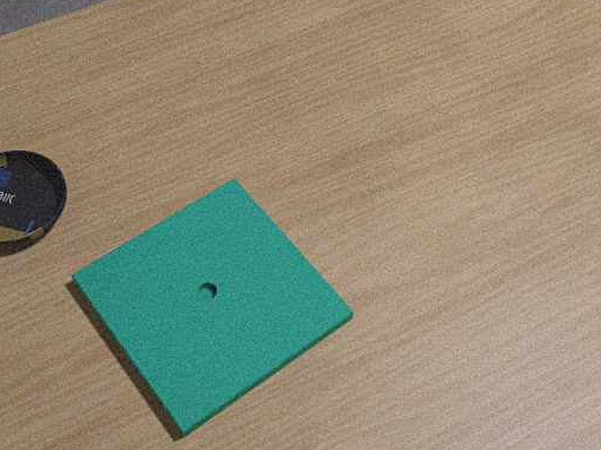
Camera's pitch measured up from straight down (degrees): 33
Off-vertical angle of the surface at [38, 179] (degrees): 88
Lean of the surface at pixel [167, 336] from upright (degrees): 90
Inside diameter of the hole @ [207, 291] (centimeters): 1
